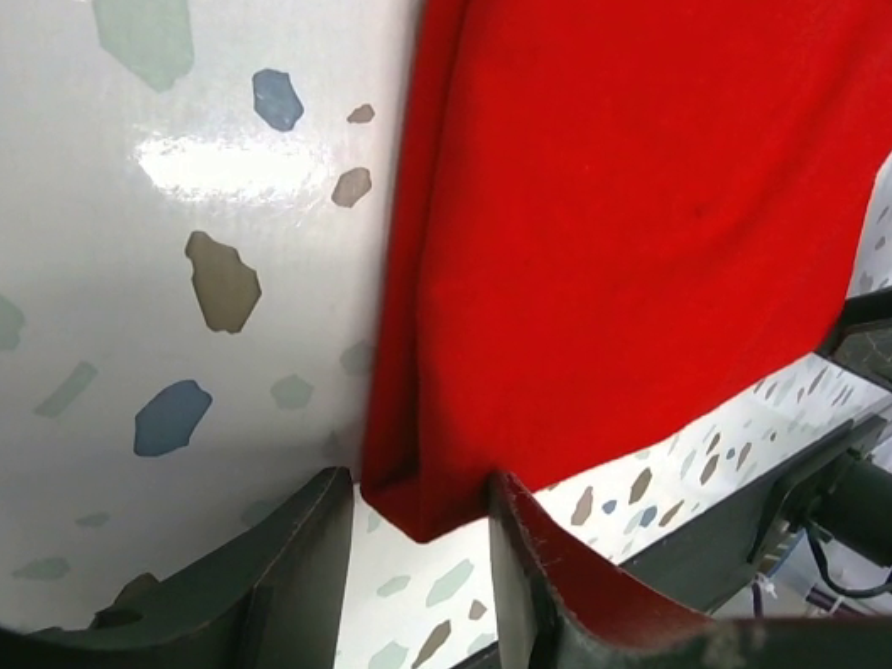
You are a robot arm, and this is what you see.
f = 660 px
Prompt: The red cloth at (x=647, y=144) sideways from the fingers: how far?
A. left: 5.3 cm B. right: 5.3 cm
Response: B. right: 5.3 cm

Prompt: How far past the fingertips, in the pointing direction, is the red cloth?
A. 5.7 cm B. 12.4 cm
Response: A. 5.7 cm

